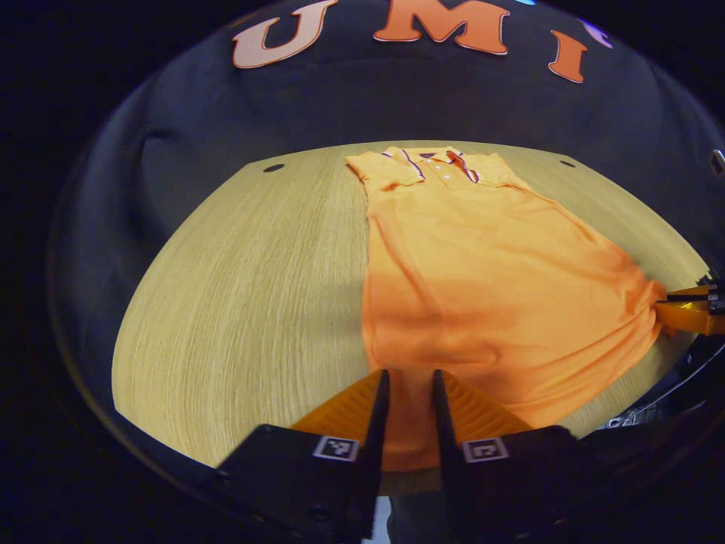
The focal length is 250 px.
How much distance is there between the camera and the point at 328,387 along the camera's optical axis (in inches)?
5.67

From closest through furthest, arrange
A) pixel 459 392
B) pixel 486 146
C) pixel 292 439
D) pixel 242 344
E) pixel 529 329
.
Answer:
pixel 292 439 → pixel 459 392 → pixel 529 329 → pixel 242 344 → pixel 486 146

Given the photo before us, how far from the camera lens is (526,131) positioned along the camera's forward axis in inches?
19.94

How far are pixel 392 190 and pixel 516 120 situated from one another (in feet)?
1.939

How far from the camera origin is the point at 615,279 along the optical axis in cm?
14.6

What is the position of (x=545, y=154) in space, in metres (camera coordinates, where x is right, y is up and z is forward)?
(0.549, 0.440, 0.512)

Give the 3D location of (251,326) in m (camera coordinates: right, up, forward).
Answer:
(-0.099, -0.051, 0.190)

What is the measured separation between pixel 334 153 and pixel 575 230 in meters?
0.556

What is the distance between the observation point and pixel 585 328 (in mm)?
125

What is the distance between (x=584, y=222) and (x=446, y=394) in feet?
1.041

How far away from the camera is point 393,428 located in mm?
115

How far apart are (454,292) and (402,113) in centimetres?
62.5

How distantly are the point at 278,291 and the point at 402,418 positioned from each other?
15.9 centimetres

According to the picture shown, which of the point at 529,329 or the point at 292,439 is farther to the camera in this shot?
the point at 529,329

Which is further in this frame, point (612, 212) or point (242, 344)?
point (612, 212)

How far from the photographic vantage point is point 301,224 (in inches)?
11.65

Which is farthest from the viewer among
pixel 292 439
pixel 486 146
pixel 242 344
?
pixel 486 146

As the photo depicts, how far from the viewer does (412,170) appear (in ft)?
1.195

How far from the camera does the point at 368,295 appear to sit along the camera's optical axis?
19.5cm

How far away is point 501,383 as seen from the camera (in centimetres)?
11.9

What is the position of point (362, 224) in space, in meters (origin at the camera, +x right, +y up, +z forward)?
(-0.001, 0.063, 0.276)

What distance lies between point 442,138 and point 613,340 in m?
0.706

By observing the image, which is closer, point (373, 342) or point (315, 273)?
point (373, 342)
